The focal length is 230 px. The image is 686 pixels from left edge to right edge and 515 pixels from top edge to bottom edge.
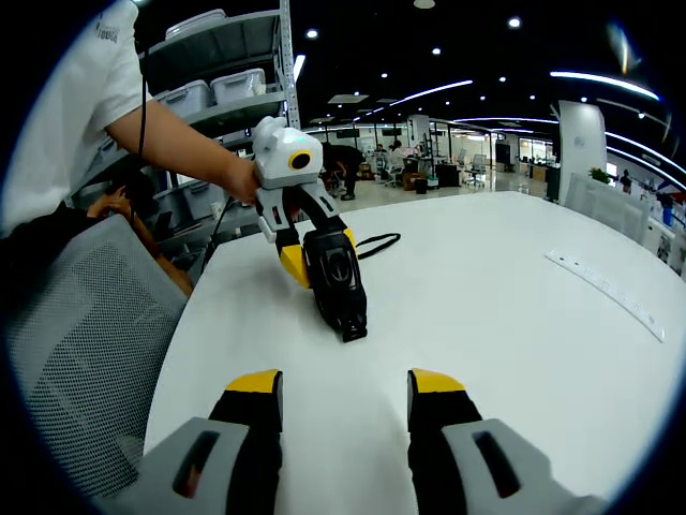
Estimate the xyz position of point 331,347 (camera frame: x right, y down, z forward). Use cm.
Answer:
(-1.3, 7.3, 19.5)

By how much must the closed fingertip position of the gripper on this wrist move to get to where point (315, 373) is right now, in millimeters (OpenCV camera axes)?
(-29, 27, 44)

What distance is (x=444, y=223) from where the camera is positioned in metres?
0.447

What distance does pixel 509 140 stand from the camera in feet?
14.899

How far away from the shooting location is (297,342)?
8.02 inches

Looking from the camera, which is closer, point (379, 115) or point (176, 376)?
point (176, 376)

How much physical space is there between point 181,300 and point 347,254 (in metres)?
0.287

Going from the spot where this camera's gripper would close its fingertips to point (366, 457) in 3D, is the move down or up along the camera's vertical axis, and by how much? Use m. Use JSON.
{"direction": "down", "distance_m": 0.057}

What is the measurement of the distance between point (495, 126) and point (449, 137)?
174.2 centimetres

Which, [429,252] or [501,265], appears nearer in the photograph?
[501,265]

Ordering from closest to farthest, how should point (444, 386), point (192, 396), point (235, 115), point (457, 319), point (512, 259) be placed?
point (444, 386)
point (192, 396)
point (457, 319)
point (512, 259)
point (235, 115)

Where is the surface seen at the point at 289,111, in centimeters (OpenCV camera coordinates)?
(-24.3, -66.0, 78.7)

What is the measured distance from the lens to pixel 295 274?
0.769 ft

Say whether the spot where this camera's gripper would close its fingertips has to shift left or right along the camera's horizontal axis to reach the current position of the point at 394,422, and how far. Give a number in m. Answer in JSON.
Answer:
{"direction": "right", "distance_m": 0.028}

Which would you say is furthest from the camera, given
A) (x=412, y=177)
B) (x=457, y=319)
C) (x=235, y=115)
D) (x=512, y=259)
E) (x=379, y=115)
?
(x=379, y=115)

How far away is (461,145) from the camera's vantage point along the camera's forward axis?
16.113 feet

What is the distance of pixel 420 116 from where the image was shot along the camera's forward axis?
484.4 centimetres

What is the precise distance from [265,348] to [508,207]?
0.711 metres

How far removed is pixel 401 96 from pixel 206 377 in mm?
6125

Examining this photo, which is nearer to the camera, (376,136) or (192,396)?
(192,396)

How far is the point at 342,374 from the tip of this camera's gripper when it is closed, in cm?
4.9

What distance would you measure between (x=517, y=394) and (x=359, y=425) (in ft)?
0.398

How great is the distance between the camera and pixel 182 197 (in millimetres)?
989

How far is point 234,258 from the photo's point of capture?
0.417 m

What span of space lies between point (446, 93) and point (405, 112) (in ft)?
4.491

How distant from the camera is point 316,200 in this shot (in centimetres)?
27.1

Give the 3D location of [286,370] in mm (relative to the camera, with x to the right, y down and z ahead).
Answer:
(-51, 90, 174)
